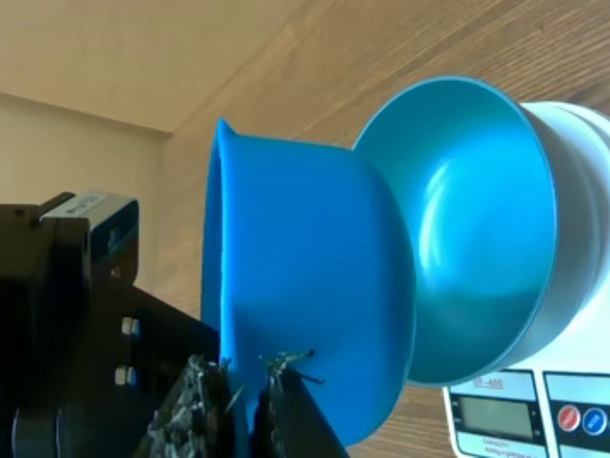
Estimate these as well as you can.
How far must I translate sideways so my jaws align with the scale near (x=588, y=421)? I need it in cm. right: 17.5 centimetres
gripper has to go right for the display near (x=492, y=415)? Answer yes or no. yes
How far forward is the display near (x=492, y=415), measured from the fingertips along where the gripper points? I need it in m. 0.180 metres
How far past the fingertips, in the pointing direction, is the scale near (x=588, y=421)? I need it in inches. 5.6 inches
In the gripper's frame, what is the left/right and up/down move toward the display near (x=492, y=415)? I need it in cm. right: 14.6 centimetres, down: 19.8 centimetres
